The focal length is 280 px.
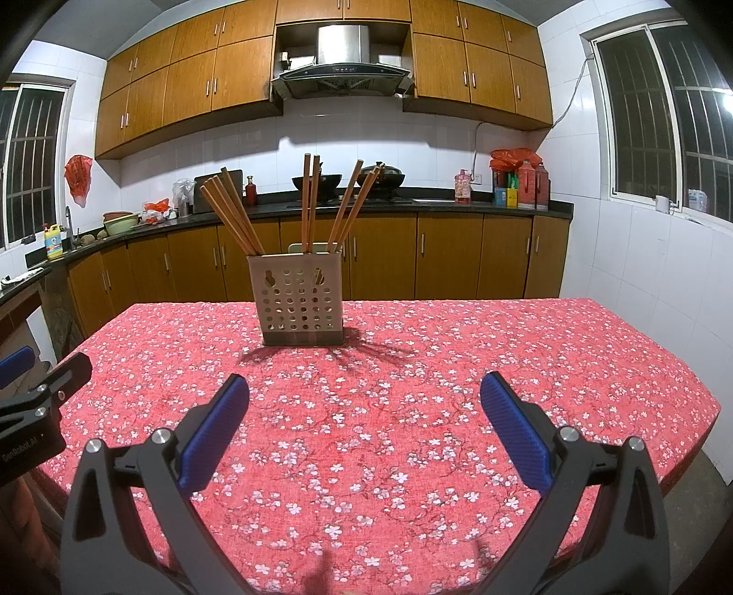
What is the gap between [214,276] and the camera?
1.532 m

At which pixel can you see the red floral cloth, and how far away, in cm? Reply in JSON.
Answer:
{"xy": [412, 366], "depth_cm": 37.2}

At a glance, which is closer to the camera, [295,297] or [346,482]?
[346,482]

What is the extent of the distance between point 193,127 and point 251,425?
2.226 metres

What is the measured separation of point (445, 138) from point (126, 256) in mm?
2483

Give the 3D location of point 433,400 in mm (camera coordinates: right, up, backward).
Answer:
(79, -118, -305)

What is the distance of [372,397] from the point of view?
0.315 metres

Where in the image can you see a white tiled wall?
(642,274)

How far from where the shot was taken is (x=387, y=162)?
6.284 ft

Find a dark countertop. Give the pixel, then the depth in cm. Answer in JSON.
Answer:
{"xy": [412, 202], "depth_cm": 166.2}

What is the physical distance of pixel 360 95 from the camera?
1.704 metres

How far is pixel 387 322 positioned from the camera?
0.499m

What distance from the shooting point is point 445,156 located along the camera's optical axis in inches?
75.62

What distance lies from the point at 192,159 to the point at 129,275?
103.6 centimetres

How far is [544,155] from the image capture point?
5.689 ft

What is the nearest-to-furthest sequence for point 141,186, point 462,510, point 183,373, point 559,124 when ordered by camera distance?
point 462,510
point 183,373
point 559,124
point 141,186

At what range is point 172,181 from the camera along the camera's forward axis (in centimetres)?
178.0

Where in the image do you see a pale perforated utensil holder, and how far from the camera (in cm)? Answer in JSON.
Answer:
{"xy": [300, 302], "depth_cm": 40.0}

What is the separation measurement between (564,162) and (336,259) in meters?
2.133

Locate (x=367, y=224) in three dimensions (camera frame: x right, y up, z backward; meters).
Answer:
(0.010, 0.408, -1.514)

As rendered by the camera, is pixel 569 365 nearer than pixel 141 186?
Yes
